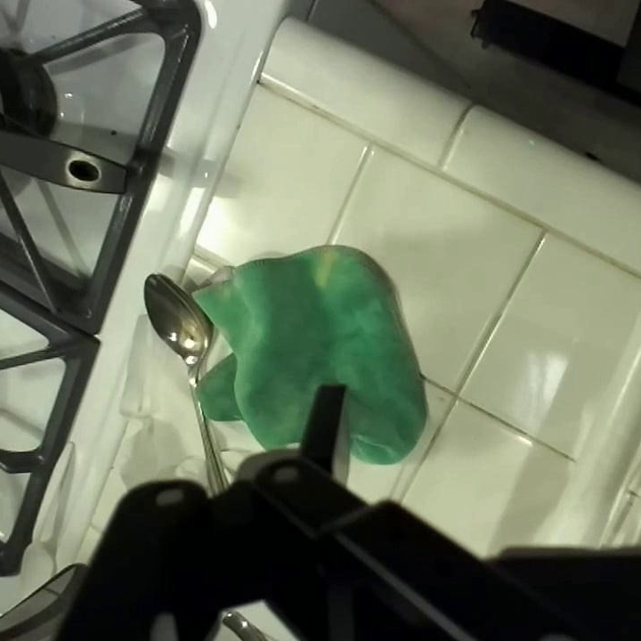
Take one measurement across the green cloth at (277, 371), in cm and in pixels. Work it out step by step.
Actual size ~ 13.5 cm
Edges: (198, 388), (412, 343)
Size in the image = sqrt((412 - 198)**2 + (388 - 343)**2) = 219 px
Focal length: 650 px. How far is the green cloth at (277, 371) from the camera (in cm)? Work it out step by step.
Depth = focal length * actual size / size in the image = 650 * 13.5 / 219 = 40.1 cm
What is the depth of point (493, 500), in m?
0.396
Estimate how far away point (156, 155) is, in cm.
41.0
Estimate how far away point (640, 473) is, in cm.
36.7
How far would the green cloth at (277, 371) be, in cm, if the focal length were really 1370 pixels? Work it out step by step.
Depth = focal length * actual size / size in the image = 1370 * 13.5 / 219 = 84.5 cm
